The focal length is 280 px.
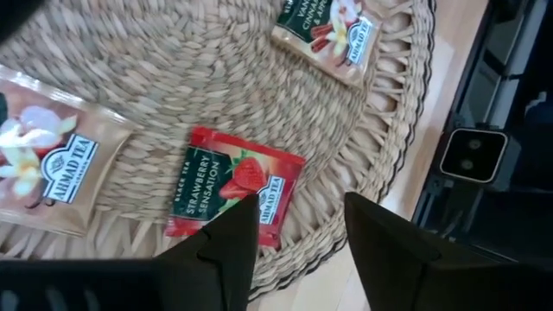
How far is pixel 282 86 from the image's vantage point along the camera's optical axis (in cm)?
17.7

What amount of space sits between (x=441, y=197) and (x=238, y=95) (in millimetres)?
217

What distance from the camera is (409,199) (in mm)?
249

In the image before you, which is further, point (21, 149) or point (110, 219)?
point (110, 219)

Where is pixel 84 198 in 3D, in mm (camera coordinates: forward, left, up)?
(137, 96, -20)

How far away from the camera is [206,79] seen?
6.09 inches

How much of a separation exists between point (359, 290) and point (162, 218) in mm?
174

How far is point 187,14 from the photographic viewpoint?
0.14 metres

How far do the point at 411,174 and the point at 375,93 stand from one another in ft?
0.27

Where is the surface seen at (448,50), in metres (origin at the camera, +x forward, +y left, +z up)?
(0.243, -0.149, 0.094)

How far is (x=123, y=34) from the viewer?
13.5 centimetres

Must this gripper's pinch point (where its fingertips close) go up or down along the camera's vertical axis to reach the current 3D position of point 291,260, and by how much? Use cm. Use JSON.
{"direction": "down", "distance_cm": 5.5}

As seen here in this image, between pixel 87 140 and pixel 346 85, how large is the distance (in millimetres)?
160

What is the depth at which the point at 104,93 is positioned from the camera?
0.446 feet

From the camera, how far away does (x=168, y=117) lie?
150 mm

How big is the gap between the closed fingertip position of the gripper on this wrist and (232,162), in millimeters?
70

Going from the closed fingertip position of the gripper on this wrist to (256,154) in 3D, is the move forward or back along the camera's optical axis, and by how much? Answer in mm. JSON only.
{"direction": "forward", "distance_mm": 63}

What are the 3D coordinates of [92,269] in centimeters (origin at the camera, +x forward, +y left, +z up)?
(3.5, 2.4, -1.4)

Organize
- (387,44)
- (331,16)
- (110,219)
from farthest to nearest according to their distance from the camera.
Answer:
1. (387,44)
2. (331,16)
3. (110,219)

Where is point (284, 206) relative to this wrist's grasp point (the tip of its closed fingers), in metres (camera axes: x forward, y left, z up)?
(0.076, 0.006, -0.013)

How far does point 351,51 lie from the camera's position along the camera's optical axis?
0.629 feet

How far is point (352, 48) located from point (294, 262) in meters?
0.15

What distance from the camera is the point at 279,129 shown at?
0.18 m

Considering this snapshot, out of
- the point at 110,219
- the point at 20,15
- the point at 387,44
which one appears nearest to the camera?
the point at 20,15

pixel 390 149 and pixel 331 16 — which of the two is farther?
pixel 390 149

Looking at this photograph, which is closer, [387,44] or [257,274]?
[257,274]

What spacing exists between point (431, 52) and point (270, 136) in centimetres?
16.0
